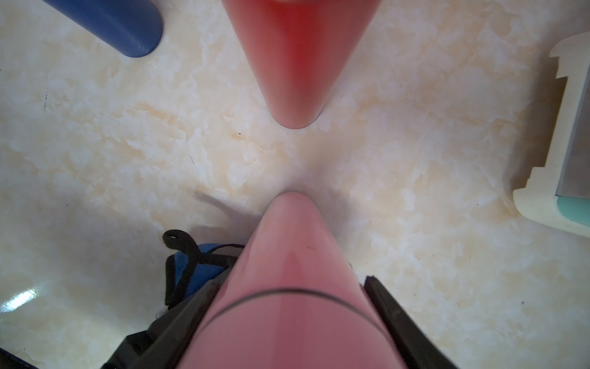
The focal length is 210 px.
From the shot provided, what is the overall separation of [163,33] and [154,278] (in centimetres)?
28.3

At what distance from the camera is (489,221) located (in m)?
0.24

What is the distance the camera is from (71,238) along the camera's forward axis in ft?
0.83

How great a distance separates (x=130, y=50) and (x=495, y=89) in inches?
16.85

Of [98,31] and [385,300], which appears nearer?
[385,300]

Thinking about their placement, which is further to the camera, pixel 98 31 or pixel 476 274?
pixel 476 274

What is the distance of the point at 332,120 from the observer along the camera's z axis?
249 mm

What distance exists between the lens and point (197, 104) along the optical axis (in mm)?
255

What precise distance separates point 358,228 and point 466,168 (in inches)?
5.57

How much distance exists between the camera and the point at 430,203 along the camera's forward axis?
241 mm

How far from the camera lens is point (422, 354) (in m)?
0.07

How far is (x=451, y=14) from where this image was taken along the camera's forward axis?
24.9cm

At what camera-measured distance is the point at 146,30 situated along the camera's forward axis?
0.23 m

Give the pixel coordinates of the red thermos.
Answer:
(293,64)

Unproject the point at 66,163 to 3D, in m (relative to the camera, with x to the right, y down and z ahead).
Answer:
(-0.275, -0.016, 0.258)

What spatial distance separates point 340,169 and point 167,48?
0.841 ft

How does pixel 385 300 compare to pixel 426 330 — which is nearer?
pixel 385 300

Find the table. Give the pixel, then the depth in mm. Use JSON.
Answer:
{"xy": [127, 144], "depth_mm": 256}

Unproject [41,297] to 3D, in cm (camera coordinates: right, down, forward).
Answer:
(-30.2, 13.8, 25.4)
